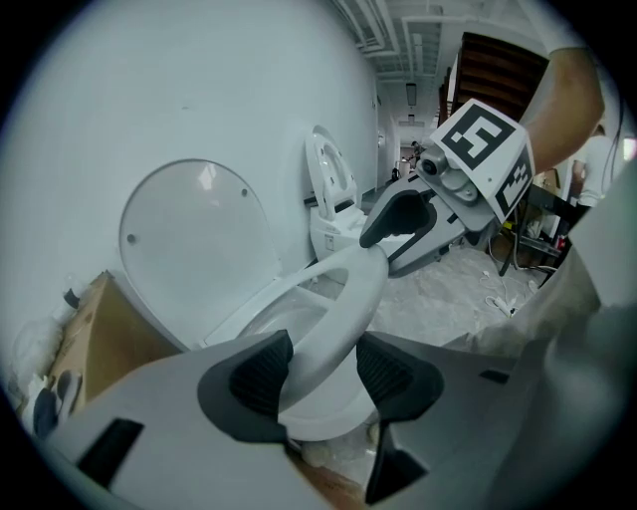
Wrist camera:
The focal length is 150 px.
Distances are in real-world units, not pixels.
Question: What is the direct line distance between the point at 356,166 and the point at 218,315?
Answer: A string stretched from the point at 356,166 to the point at 218,315 would measure 74 inches.

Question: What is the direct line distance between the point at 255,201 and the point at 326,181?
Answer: A string stretched from the point at 255,201 to the point at 326,181 would measure 19 inches.

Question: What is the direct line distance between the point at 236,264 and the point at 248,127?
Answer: A string stretched from the point at 236,264 to the point at 248,127 would measure 23 inches.

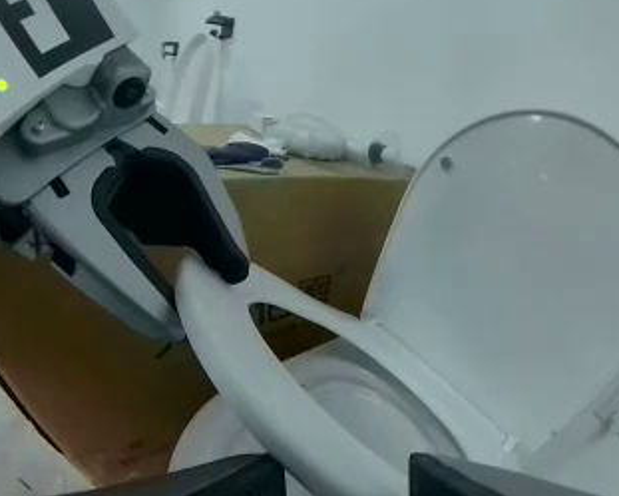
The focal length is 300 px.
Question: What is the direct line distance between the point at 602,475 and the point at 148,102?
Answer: A string stretched from the point at 602,475 to the point at 148,102 would measure 35 inches.

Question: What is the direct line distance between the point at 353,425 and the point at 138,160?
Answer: A string stretched from the point at 353,425 to the point at 138,160 would measure 20 inches.

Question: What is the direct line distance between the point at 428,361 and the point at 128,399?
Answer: A string stretched from the point at 428,361 to the point at 128,399 would measure 20 inches.

